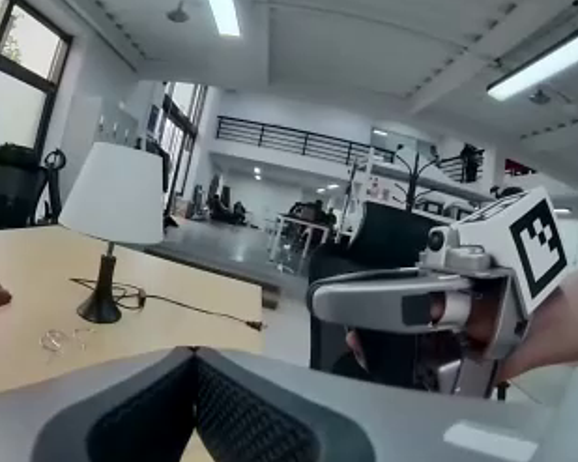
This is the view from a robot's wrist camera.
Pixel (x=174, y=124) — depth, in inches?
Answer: roughly 160.5in
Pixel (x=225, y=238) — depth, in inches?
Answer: roughly 182.1in
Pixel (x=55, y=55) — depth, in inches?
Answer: roughly 80.7in
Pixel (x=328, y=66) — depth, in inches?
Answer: roughly 127.6in
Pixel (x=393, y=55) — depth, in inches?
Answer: roughly 109.4in
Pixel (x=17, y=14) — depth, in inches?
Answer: roughly 53.5in
